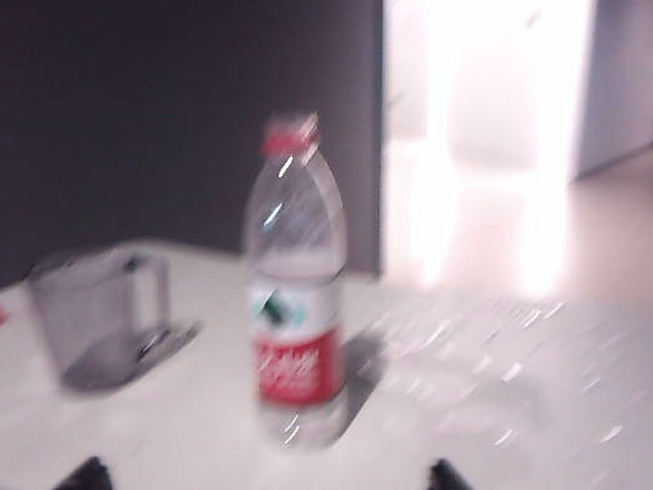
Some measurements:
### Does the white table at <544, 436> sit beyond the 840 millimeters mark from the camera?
Nope.

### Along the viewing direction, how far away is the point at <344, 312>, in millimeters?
Around 617 millimeters.

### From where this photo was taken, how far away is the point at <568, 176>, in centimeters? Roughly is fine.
Around 483 centimeters.

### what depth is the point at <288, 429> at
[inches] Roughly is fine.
Around 15 inches.

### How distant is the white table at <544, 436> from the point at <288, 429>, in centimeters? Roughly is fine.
Around 18 centimeters.

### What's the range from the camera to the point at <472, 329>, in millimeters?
Around 578 millimeters.

